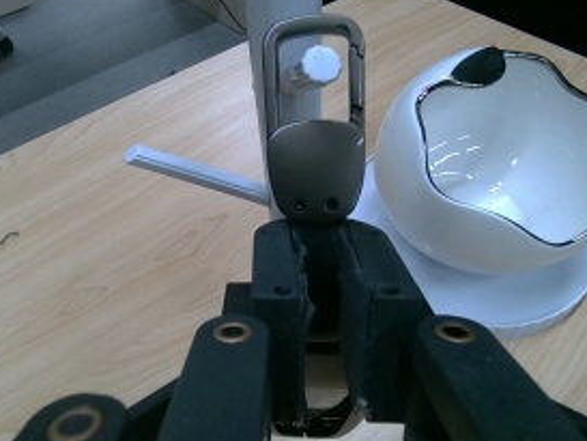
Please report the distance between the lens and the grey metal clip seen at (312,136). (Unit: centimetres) 10.4
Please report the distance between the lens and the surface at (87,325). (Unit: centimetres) 28.9
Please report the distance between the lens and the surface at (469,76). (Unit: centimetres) 25.1
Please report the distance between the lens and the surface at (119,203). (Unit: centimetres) 35.7
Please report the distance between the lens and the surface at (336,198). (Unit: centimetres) 11.1
